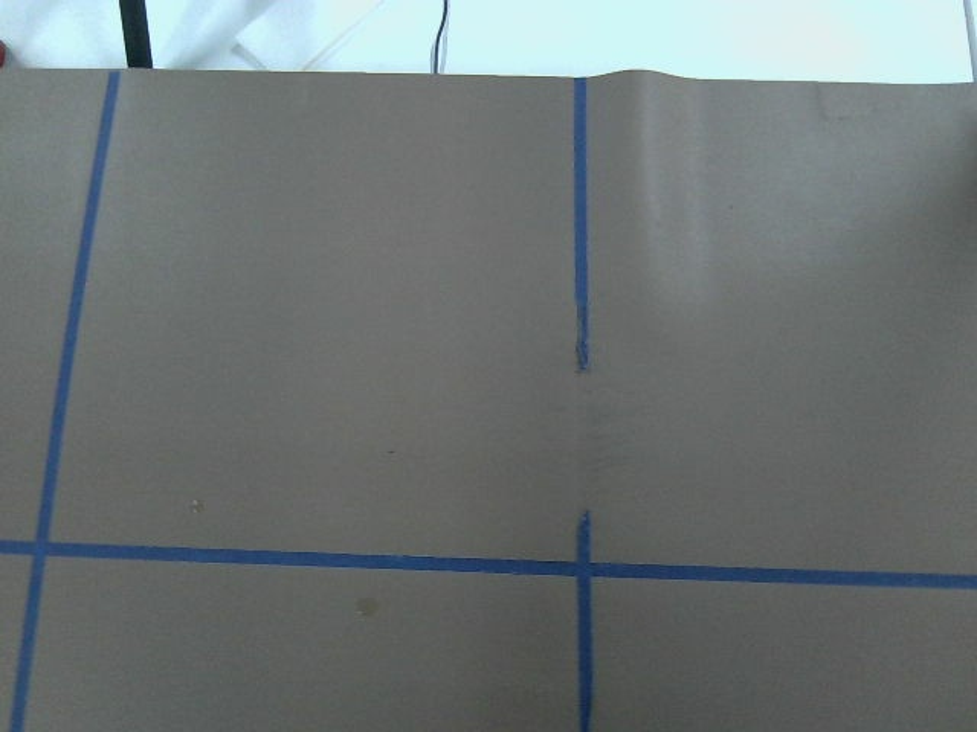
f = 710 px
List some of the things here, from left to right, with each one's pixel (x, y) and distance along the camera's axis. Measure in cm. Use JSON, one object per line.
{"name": "blue tape strip", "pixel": [6, 546], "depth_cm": 52.5}
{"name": "black pole", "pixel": [138, 49], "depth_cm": 66.2}
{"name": "blue tape strip", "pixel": [580, 104], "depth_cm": 58.5}
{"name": "blue tape strip", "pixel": [583, 532], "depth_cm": 51.4}

